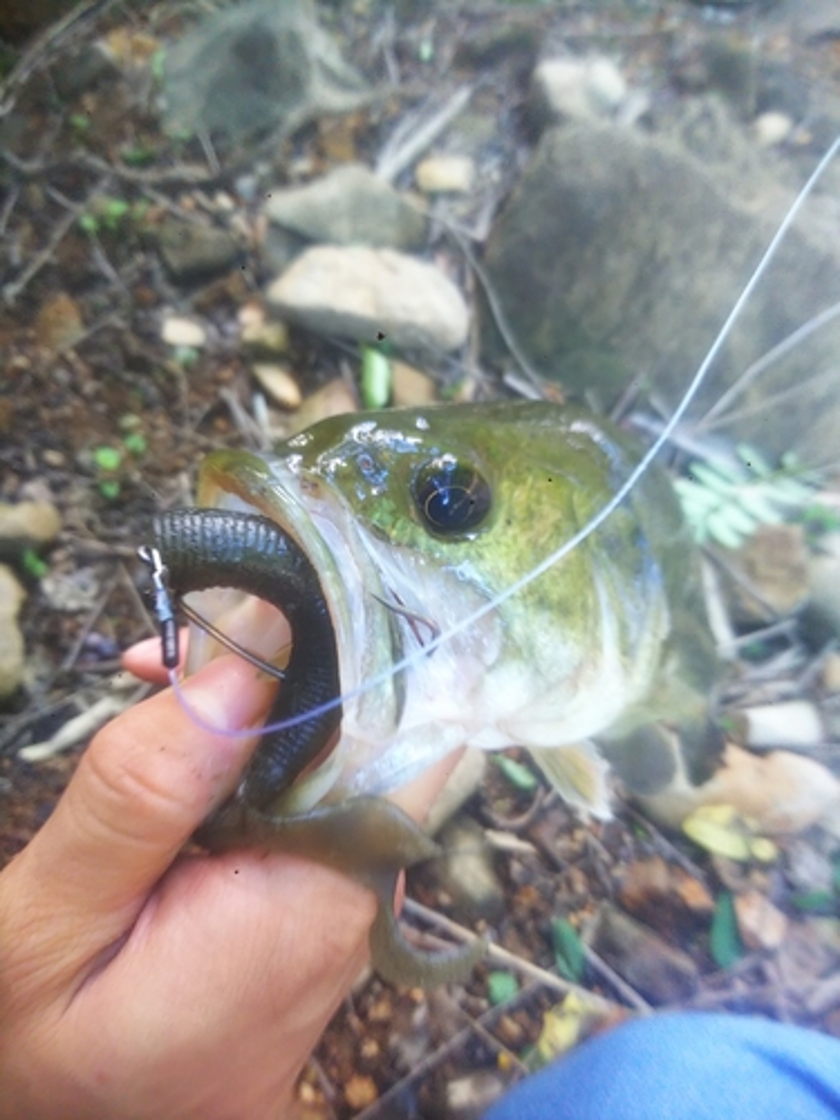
Need depth of the largemouth bass from the camera. Measure in cm. Reply in plain English. Answer: It's 20.1 centimeters away.
Estimate the camera's range to the black soft plastic lure. Measure in cm. Reply in plain English. Answer: Roughly 19.1 centimeters.
which is nearer, the spot at pixel (543, 95) or the rock near (370, 299)
Reply in plain English. Answer: The rock near (370, 299).
Estimate how far from the lens the spot at pixel (182, 702) is. Measure in cm. Reply in plain English. Answer: 17.8 centimeters, roughly.
closer one? the spot at pixel (708, 906) / the spot at pixel (758, 579)
Reply in plain English. Answer: The spot at pixel (708, 906) sits closer.
